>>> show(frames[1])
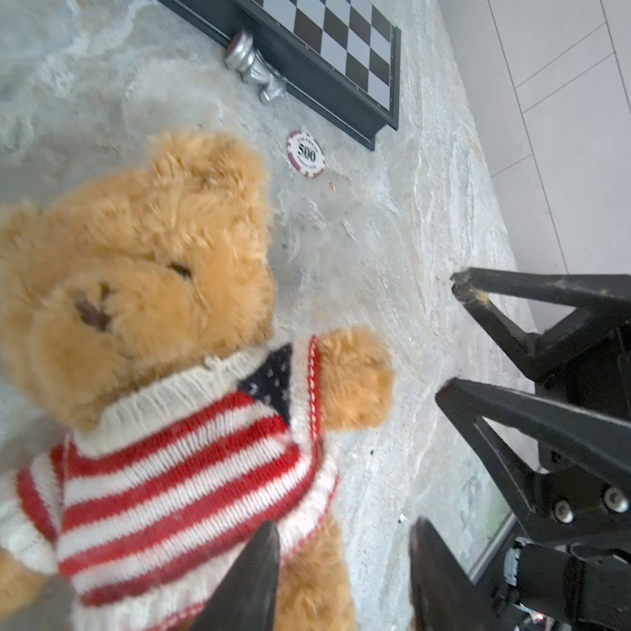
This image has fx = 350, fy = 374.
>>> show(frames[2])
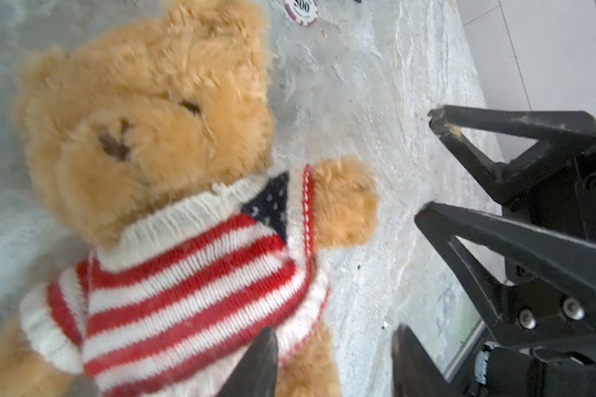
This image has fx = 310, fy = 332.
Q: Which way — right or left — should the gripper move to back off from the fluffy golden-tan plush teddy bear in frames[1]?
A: right
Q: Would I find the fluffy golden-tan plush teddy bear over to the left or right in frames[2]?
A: left
